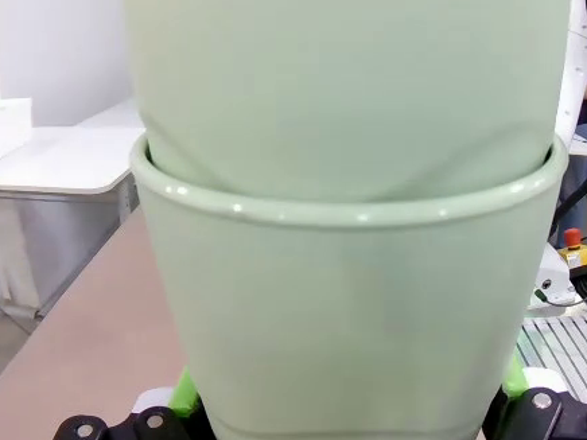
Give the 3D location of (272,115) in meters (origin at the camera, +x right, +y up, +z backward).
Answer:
(-0.003, 0.013, -0.062)

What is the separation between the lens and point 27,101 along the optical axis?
1.416m

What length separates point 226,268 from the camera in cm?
7.3

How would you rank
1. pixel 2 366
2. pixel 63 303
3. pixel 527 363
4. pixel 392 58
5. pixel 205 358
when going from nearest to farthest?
pixel 392 58 → pixel 205 358 → pixel 63 303 → pixel 527 363 → pixel 2 366

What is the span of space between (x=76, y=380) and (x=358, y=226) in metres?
0.541

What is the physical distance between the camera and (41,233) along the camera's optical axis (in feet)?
6.687

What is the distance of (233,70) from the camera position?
0.060m

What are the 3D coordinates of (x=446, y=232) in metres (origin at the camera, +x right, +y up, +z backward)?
(0.021, -0.002, -0.065)

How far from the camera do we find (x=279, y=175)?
65 millimetres

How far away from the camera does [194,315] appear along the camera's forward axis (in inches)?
3.29

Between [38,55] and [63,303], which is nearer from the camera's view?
[63,303]

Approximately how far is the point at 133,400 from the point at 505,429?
47.7 cm

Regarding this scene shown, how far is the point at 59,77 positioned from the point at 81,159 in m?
1.123

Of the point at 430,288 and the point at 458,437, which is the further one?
the point at 458,437

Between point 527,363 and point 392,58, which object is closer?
point 392,58

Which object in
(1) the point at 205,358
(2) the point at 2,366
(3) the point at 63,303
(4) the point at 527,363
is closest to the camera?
(1) the point at 205,358

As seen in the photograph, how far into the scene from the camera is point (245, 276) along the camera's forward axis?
0.072 metres

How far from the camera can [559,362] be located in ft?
2.405

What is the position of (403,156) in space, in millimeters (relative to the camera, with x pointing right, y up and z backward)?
(14, 8, -62)

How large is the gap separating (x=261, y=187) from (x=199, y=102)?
0.014 m

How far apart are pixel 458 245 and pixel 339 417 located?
1.55 inches

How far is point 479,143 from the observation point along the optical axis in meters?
0.063

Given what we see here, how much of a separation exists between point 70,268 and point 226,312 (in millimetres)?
2536
